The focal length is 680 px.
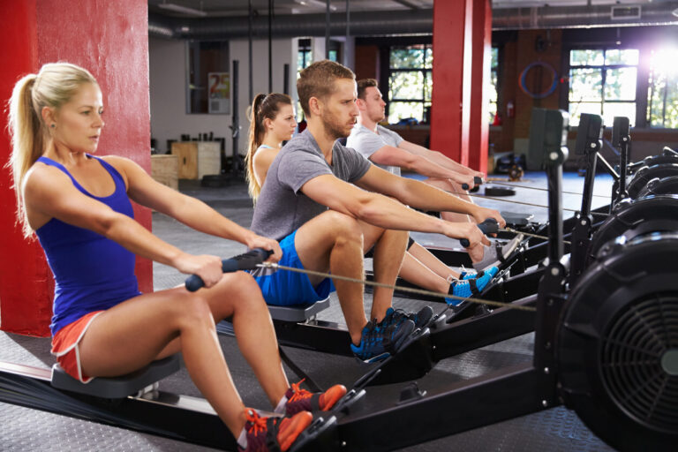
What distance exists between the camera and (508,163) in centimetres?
1260

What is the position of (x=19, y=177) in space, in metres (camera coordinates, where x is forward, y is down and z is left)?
(1.67, -0.12, 0.78)

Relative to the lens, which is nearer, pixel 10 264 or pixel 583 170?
pixel 10 264

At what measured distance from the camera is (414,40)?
14719 millimetres

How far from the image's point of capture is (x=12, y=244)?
2988 mm

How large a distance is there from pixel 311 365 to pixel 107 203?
129cm

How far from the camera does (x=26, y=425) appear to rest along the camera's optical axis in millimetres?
2158

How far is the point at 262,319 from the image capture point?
5.65 ft

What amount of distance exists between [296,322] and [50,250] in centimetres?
114

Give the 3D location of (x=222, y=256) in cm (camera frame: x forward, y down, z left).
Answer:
(468, 21, 80)

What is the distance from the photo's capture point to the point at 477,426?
158 cm

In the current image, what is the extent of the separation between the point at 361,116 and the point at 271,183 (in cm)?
155

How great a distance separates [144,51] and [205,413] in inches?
88.0

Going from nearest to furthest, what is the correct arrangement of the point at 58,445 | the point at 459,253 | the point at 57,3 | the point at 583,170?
the point at 58,445, the point at 57,3, the point at 459,253, the point at 583,170

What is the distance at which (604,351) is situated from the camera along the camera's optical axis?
1.44m

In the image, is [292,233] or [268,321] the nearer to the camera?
[268,321]

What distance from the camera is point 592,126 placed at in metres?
2.27

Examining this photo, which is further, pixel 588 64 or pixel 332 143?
pixel 588 64

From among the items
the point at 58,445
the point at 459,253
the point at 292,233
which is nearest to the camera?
the point at 58,445

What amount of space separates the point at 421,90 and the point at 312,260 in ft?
43.7

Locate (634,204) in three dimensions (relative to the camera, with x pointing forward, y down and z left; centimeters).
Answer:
(240, -8, -104)

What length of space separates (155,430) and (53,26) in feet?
6.32

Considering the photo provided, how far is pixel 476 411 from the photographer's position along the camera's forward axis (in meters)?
1.57
